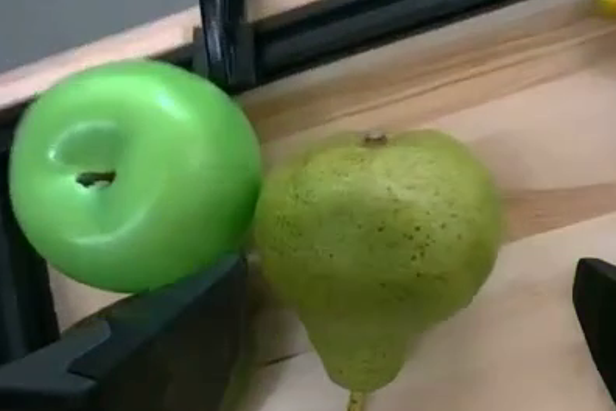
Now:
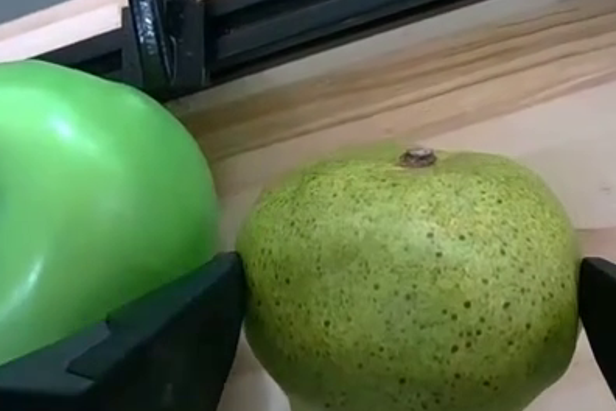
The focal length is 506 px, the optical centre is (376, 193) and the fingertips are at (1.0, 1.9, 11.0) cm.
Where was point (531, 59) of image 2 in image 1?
[495, 65]
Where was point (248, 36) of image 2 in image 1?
[284, 48]
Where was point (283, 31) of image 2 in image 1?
[310, 45]
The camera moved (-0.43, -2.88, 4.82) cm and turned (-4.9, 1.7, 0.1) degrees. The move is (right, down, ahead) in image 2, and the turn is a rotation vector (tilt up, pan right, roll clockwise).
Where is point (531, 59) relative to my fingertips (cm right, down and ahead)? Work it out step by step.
Match in image 1: (495, 65)
Lens distortion: small
With the camera's turn undone = (495, 65) rotated by (4.9, -1.7, -0.1) degrees = (482, 19)
Parallax in x = 482 - 531 = -49 px
Pixels from centre = 482 - 376 = 106 px
Depth = (focal length * move right - pixels from centre * move ahead) / parallax = (506 * (-0.43) - 106 * 4.82) / (-49) = (-217.58 - 510.92) / (-49) = -728.5 / (-49) = 14.9 cm
Right of the camera = (x - centre x) * depth / focal length = (531 - 376) * 14.9 / 506 = 4.6 cm
Down from the camera = (y - centre y) * depth / focal length = (59 - 193) * 14.9 / 506 = -3.9 cm
From the fingertips = (right, down, depth) - fingertips = (4.6, -3.9, 14.9) - (1.0, 1.9, 11.0) = (3.6, -5.8, 3.9) cm
Between the fingers? no
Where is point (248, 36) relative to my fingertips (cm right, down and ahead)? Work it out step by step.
Match in image 1: (284, 48)
Lens distortion: small
With the camera's turn undone = (284, 48) rotated by (4.9, -1.7, -0.1) degrees = (265, -1)
Parallax in y = -1 - 36 = -37 px
Pixels from centre = -1 - 193 = -194 px
Depth = (focal length * move down - pixels from centre * move ahead) / parallax = (506 * (-2.88) - (-194) * 4.82) / (-37) = (-1457.28 - (-935.08)) / (-37) = -522.2 / (-37) = 14.1 cm
Right of the camera = (x - centre x) * depth / focal length = (248 - 376) * 14.1 / 506 = -3.6 cm
Down from the camera = (y - centre y) * depth / focal length = (36 - 193) * 14.1 / 506 = -4.4 cm
From the fingertips = (right, down, depth) - fingertips = (-3.6, -4.4, 14.1) - (1.0, 1.9, 11.0) = (-4.6, -6.3, 3.1) cm
Between the fingers? no
